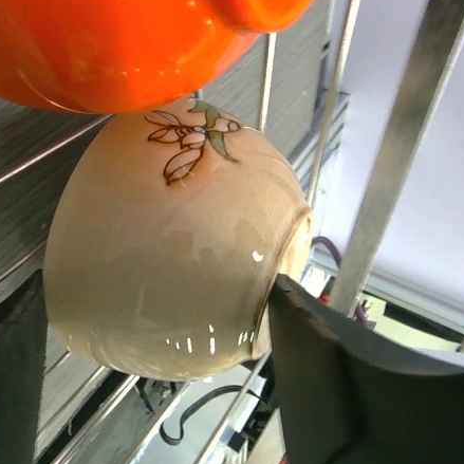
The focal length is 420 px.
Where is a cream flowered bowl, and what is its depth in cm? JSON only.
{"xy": [184, 212], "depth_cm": 12.0}
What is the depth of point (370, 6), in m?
0.411
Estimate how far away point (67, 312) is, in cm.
12.9
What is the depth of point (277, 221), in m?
0.128
